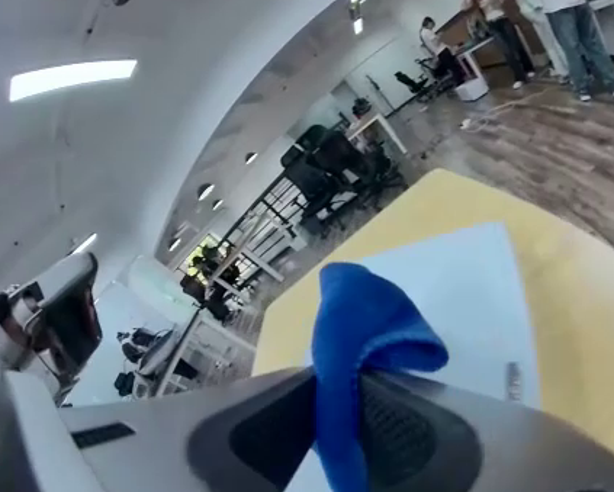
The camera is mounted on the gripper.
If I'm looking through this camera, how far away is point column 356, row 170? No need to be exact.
approximately 7 feet
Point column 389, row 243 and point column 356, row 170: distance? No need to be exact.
approximately 6 feet
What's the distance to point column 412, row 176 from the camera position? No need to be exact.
approximately 7 feet
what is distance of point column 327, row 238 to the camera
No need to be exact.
approximately 9 feet
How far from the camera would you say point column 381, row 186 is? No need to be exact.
approximately 8 feet
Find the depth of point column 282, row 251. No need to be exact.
approximately 14 feet
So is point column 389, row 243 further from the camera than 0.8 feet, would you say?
yes
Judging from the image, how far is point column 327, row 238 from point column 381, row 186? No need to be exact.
approximately 3 feet
